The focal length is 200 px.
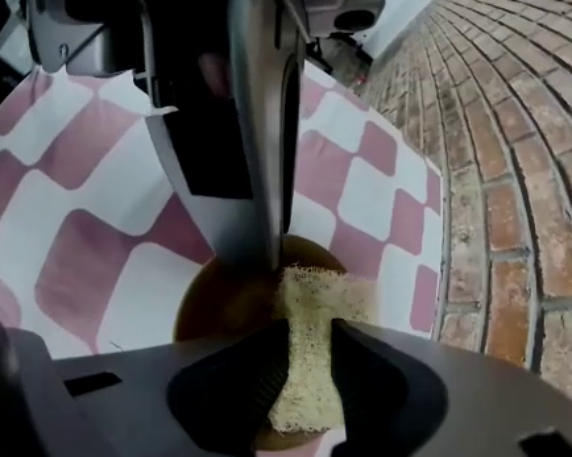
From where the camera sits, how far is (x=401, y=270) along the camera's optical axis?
210 mm

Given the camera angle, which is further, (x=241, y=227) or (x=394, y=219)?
(x=394, y=219)

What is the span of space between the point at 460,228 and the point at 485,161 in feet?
0.433

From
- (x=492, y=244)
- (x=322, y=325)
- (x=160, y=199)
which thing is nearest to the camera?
(x=322, y=325)

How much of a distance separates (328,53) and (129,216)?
205.0 centimetres

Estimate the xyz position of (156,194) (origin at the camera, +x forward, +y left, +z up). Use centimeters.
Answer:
(14.5, 10.3, 2.6)

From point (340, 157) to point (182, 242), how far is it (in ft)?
0.607

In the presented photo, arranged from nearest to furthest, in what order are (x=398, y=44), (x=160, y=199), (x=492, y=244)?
(x=160, y=199) < (x=492, y=244) < (x=398, y=44)

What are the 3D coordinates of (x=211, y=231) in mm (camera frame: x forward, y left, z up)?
(74, 28, -1)

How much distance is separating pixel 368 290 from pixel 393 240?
0.392ft

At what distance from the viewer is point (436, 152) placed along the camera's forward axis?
35.0 centimetres

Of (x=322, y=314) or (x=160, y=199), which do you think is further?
(x=160, y=199)

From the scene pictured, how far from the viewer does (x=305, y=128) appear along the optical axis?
21.0cm

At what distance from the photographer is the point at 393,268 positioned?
0.207 m

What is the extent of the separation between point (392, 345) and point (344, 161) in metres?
0.199

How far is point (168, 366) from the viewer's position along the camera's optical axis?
53 millimetres

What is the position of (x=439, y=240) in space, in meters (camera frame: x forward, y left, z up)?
(0.254, -0.233, -0.020)

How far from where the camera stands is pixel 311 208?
0.188 meters

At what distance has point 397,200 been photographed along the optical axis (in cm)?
23.6

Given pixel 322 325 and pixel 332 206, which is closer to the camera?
pixel 322 325

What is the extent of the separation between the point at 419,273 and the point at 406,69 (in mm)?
1078

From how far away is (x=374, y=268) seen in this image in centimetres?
19.8

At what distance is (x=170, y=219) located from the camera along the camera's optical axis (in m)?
0.145
